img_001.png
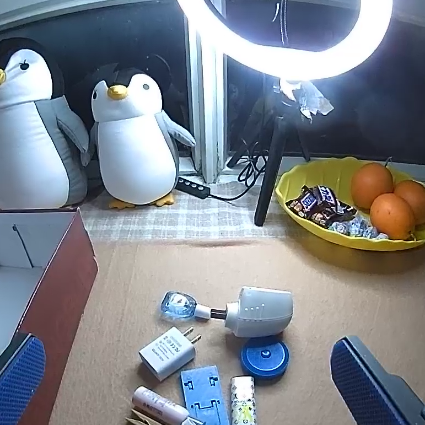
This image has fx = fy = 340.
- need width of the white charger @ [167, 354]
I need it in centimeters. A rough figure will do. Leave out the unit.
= 4
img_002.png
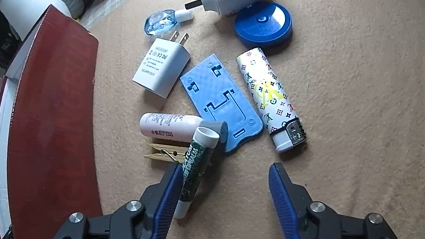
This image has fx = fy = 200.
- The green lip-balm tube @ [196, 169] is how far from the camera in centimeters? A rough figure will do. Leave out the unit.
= 13
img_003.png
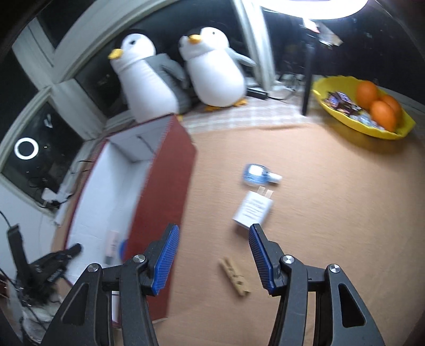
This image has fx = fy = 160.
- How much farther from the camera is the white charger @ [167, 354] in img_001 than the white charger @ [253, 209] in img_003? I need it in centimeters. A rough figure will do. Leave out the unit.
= 11
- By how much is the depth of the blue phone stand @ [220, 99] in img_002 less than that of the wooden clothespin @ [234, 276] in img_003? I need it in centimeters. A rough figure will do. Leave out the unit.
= 3
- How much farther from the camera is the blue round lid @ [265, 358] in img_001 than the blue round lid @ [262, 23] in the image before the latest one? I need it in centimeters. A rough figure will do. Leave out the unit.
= 16
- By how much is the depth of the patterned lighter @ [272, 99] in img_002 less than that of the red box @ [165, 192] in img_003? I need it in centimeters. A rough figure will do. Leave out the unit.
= 8
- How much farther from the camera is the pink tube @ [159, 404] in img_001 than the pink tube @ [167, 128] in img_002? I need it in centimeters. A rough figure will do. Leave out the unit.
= 14
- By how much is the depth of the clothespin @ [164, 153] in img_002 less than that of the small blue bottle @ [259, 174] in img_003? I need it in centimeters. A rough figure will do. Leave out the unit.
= 9
